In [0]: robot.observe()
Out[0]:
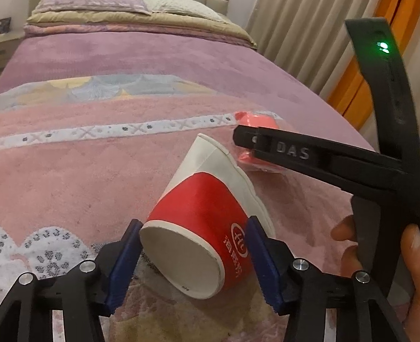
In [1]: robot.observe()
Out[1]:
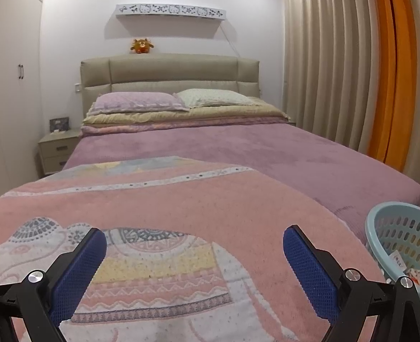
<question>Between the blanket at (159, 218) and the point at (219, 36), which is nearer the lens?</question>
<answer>blanket at (159, 218)</answer>
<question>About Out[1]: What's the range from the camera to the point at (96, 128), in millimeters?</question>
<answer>1338</answer>
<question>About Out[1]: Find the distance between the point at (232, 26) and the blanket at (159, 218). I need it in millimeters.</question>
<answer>2566</answer>
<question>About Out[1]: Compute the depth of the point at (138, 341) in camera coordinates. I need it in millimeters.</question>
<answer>123</answer>
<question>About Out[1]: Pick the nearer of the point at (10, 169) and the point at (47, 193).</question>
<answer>point at (47, 193)</answer>
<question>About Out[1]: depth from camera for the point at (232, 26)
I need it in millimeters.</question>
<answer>2146</answer>
